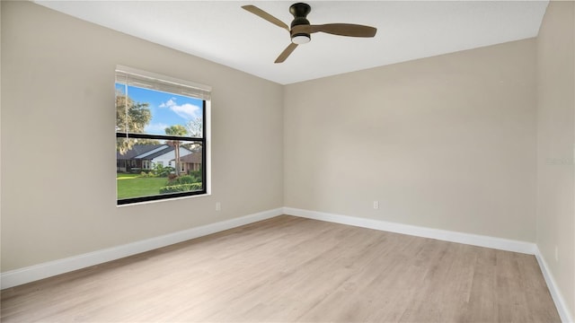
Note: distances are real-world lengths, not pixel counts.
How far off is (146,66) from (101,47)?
1.58 feet

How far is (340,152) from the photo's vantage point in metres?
4.65

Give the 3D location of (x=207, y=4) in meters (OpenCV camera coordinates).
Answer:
(-0.71, -1.41, 2.44)

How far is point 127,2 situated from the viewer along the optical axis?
242 cm

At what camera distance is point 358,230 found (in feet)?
13.8

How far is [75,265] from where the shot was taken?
2.68 metres

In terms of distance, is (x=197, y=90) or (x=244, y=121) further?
(x=244, y=121)

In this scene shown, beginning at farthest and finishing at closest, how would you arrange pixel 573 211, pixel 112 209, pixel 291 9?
pixel 112 209
pixel 291 9
pixel 573 211

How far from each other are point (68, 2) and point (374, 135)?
3921 mm

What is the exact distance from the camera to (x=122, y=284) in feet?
7.84

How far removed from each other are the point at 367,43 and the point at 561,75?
1.84 meters

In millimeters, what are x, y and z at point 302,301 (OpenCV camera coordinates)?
(116, 1094, 2139)

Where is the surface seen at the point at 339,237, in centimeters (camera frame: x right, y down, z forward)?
(72, 106, 381)

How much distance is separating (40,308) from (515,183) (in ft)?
15.6

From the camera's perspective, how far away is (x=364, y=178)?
438 centimetres

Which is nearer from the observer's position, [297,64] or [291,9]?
[291,9]

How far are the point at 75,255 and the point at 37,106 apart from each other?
1453 mm

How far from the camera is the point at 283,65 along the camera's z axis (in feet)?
13.5

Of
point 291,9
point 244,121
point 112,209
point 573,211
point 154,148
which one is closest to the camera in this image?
point 573,211

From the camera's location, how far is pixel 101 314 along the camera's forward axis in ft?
6.37

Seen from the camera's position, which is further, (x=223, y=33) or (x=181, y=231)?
(x=181, y=231)

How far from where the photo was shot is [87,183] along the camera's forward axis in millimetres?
2785

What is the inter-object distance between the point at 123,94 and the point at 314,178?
318 centimetres
